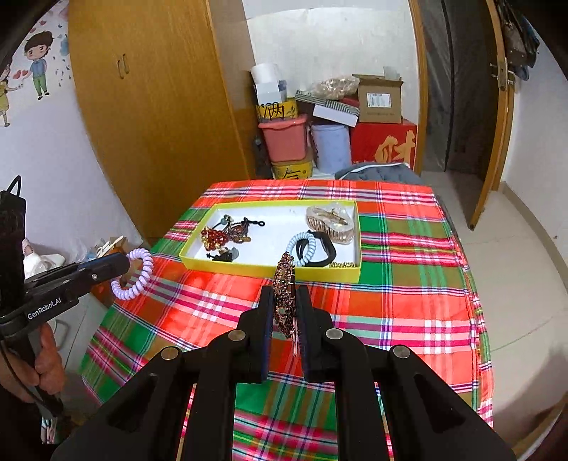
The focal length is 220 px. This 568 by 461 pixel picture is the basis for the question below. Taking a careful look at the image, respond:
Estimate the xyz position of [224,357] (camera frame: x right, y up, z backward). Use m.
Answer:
(-0.019, -0.040, -0.063)

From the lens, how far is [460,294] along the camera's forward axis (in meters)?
0.221

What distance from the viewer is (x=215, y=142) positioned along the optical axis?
0.750 m

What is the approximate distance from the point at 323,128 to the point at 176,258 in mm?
896

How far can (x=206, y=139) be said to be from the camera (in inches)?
29.17

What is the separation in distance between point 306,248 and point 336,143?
0.840 m

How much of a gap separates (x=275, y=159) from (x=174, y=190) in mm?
515

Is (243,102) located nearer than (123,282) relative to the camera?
No

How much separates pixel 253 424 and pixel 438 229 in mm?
406

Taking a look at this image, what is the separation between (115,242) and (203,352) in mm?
1033

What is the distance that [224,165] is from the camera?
821 millimetres

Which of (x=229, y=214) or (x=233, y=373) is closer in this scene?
(x=233, y=373)

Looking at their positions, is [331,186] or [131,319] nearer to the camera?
[131,319]

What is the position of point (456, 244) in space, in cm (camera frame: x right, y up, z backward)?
(29.8, -1.1, -28.6)

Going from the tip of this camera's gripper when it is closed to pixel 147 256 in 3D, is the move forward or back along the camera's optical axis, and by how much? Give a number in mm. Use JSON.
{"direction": "forward", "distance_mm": 33}

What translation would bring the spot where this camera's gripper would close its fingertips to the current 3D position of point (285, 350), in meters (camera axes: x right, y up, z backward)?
(0.002, -0.093, -0.098)

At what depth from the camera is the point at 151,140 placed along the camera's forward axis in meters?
0.735

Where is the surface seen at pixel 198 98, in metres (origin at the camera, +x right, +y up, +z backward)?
(-0.301, 0.499, -0.624)

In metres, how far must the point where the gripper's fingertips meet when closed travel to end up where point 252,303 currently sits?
0.169

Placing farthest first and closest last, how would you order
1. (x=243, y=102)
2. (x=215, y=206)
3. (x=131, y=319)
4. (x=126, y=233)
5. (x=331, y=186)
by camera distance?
(x=126, y=233), (x=243, y=102), (x=331, y=186), (x=215, y=206), (x=131, y=319)

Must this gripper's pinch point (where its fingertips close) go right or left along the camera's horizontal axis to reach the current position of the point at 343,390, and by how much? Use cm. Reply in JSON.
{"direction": "right", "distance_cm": 1.6}

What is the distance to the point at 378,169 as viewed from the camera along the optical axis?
917mm

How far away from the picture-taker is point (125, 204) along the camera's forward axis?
3.291ft

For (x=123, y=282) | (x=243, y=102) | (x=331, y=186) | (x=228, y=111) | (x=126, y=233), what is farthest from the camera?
(x=126, y=233)

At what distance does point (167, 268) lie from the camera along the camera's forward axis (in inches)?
14.05

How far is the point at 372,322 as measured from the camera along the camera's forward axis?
23.3cm

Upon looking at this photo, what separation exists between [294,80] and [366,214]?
1.043m
